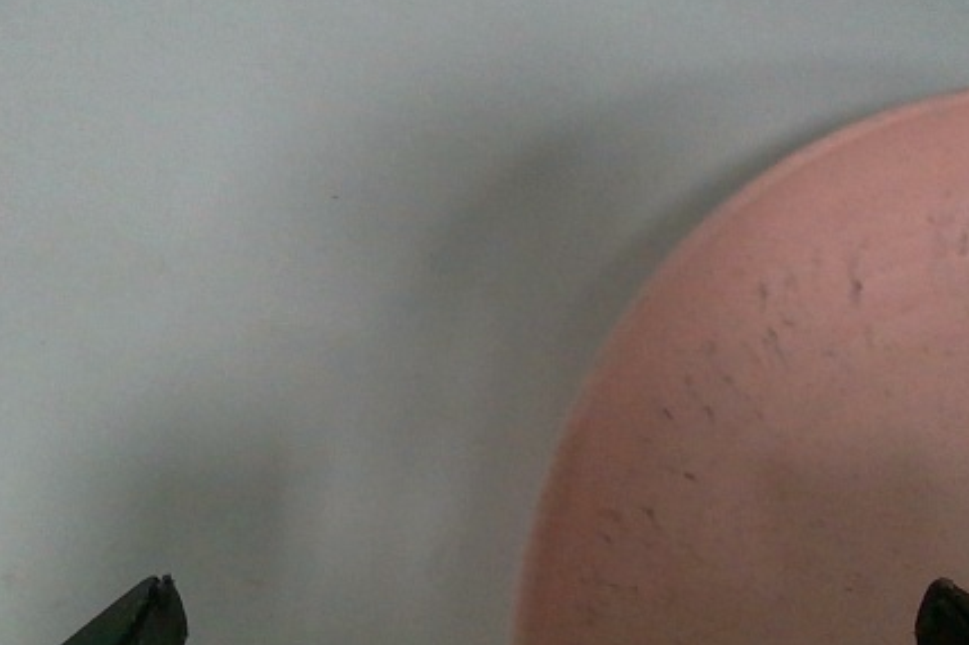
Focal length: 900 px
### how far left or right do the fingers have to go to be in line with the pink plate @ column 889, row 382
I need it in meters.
0.076 meters right

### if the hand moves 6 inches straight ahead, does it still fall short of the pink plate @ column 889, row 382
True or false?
false

